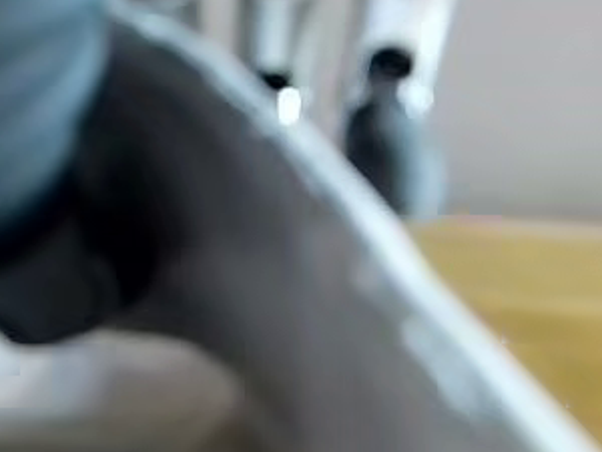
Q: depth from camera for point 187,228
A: Around 8.6 centimetres.
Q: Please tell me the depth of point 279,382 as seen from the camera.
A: I'd say 9.3 centimetres.
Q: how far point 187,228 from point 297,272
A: It comes to 2.0 centimetres.
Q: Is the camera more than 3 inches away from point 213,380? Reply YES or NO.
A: YES
